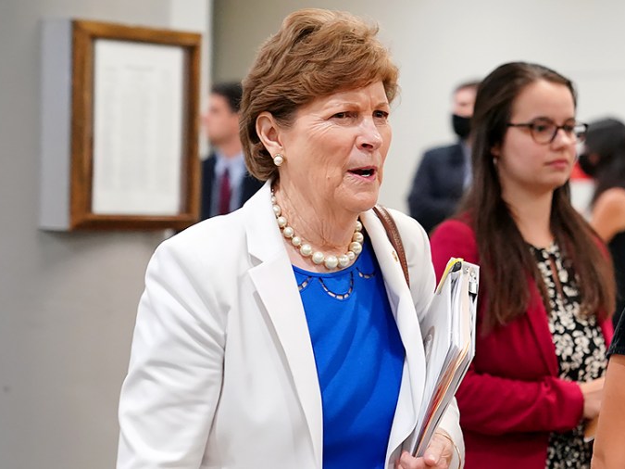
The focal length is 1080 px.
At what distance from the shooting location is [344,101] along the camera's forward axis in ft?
6.21

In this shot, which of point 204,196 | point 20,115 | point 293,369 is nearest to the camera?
point 293,369

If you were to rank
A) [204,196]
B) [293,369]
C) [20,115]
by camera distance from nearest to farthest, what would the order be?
[293,369], [20,115], [204,196]

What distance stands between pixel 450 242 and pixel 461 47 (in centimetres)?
540

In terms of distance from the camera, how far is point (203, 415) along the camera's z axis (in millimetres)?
1784

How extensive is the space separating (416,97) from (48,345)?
5.12 m

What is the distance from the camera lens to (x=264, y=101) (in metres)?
1.93

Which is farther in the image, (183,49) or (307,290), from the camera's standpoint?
(183,49)

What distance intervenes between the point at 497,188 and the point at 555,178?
0.15 metres

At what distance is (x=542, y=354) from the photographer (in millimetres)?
2594

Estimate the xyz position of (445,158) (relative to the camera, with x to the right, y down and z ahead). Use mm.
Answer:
(721, -413, 5798)

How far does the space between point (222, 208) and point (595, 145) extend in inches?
80.9

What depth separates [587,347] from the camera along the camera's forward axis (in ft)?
8.70

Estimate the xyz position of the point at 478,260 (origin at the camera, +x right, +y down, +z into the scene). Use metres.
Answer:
(0.41, 0.07, 2.68)

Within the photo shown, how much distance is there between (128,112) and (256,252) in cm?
172

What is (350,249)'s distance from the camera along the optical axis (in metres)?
2.02

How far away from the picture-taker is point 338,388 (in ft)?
6.16

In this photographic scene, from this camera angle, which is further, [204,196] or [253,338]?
[204,196]

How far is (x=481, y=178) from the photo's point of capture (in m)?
2.81

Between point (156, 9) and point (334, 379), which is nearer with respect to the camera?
point (334, 379)

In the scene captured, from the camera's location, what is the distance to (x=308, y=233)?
1984 millimetres

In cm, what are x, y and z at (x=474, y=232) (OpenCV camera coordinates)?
(41, -1, 273)

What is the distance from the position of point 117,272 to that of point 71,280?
16 centimetres
